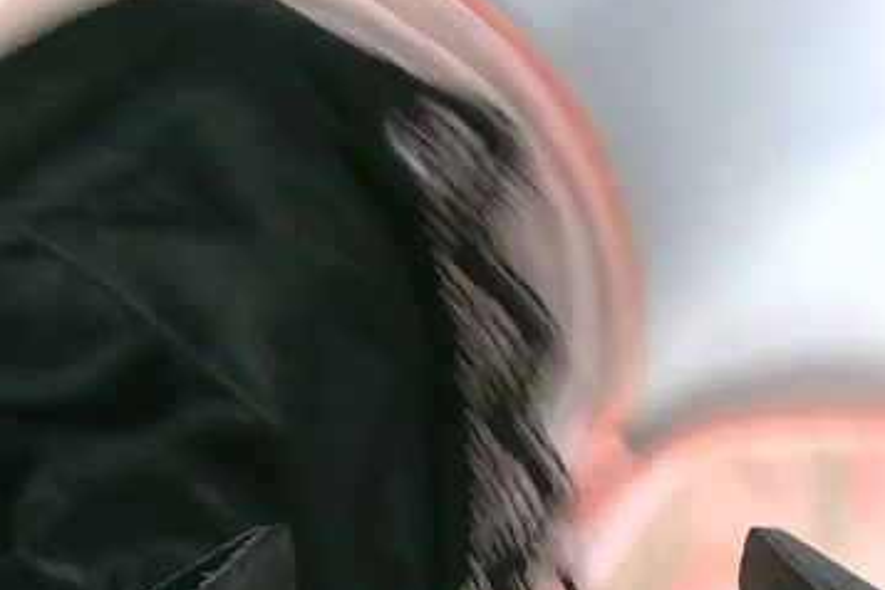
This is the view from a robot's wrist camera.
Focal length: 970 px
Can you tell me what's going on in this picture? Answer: A close-up shows a dark piece of fabric with a sheer, zigzag-patterned trim against something with curved pinkish-red edges, with the dark tips of a gripper at the bottom.
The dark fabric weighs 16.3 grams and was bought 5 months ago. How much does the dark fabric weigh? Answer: 16.3 grams
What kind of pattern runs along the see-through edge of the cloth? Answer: Dark zigzags with fine slanted lines
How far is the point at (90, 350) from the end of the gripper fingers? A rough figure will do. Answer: 0.09 m
